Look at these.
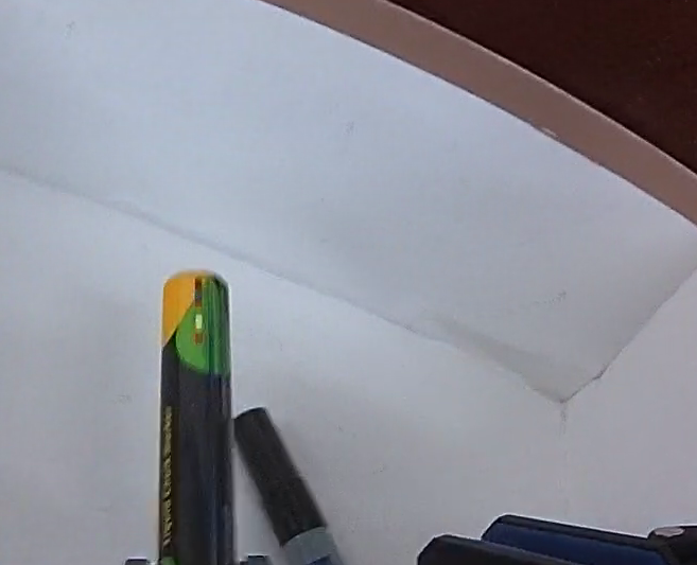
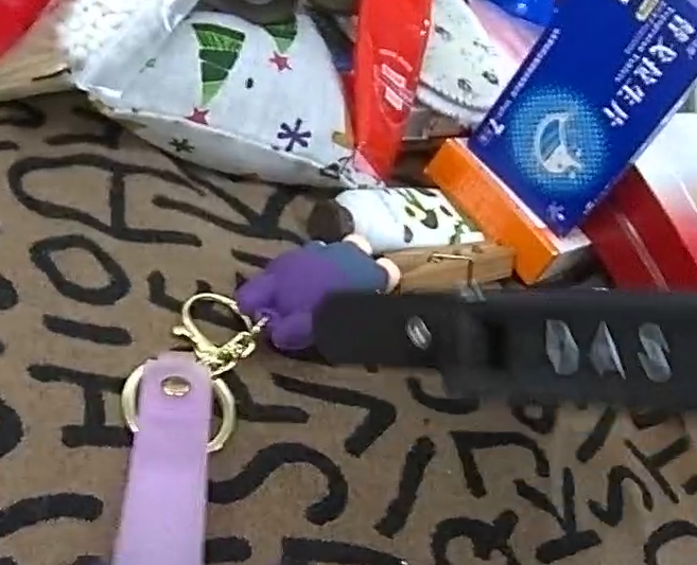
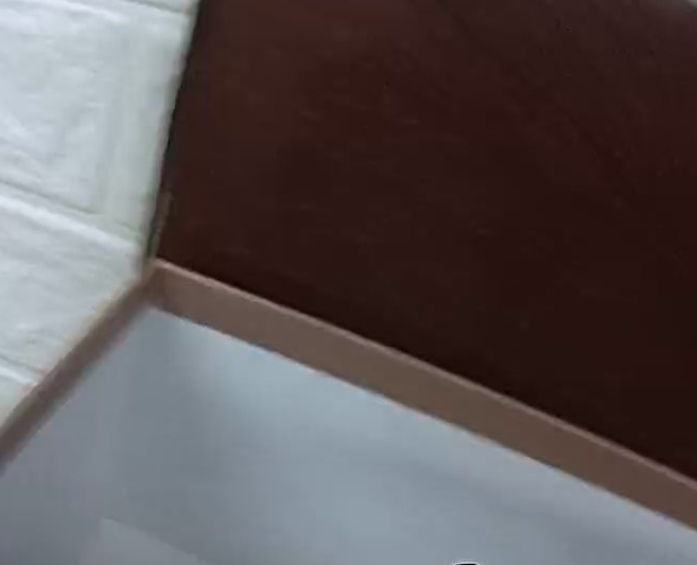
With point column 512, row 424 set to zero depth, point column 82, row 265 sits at 0.035 m.
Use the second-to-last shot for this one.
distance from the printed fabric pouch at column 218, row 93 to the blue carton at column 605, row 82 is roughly 0.144 m
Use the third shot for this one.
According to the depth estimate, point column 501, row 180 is 0.216 m from the camera.
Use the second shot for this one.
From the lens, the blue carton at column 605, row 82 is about 0.285 m away.
